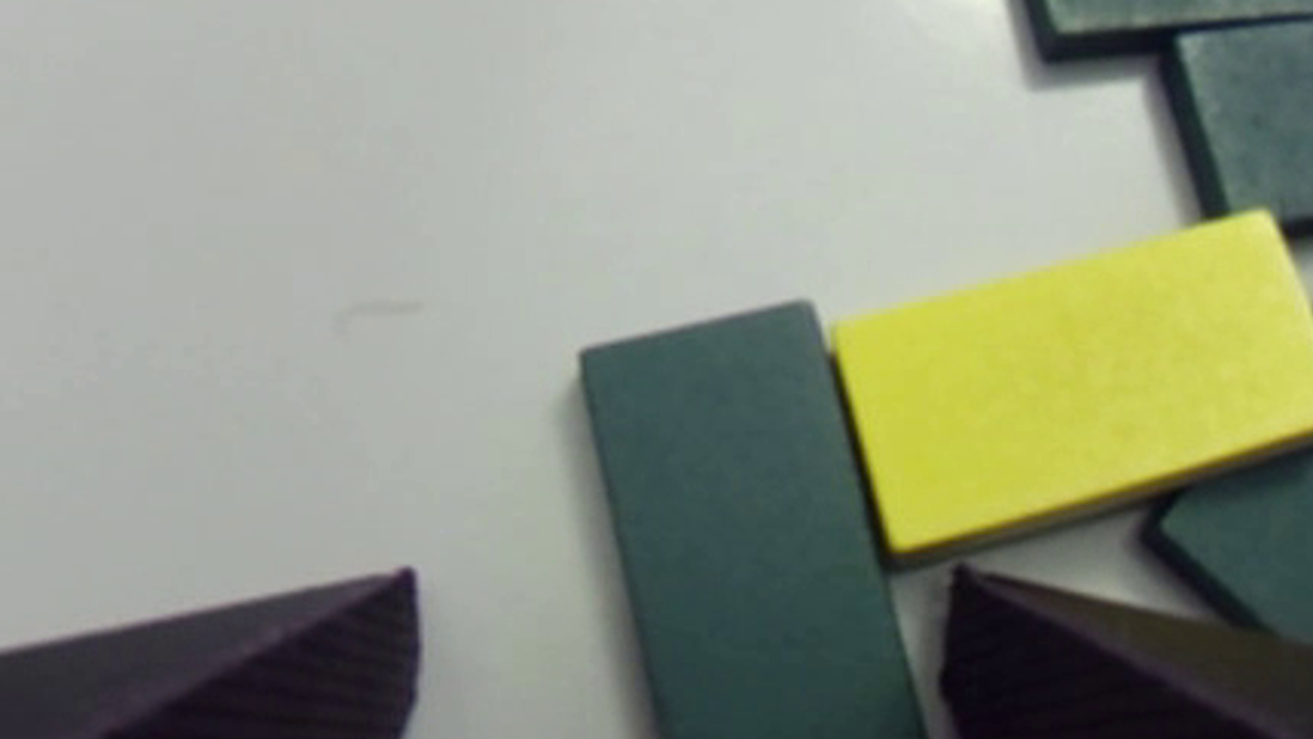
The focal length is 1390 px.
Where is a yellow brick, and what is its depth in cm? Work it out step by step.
Position in the image: (1064, 386)
Endpoints: (1059, 263), (1124, 498)
Size in pixels = sqrt((1124 - 1059)**2 + (498 - 263)**2) = 244 px
Real size ~ 2.1 cm
Depth = focal length * real size / size in pixels = 1390 * 2.1 / 244 = 12.0 cm
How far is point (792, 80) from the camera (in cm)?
13.2
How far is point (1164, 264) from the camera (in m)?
0.12
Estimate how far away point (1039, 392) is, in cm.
11.2
